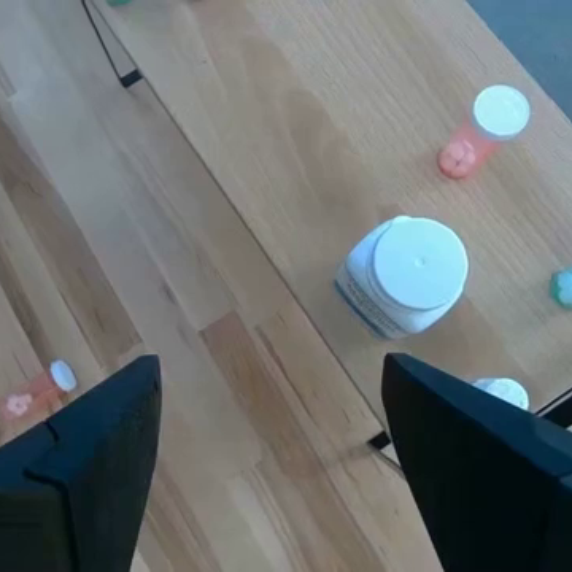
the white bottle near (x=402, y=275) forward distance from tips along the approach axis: 4.1 inches
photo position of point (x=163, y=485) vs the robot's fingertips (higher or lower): lower
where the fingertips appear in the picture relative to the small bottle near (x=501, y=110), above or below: below
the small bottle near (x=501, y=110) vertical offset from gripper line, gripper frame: 1.9 inches up
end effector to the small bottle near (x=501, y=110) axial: 6.5 inches
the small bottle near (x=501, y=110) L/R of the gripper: right
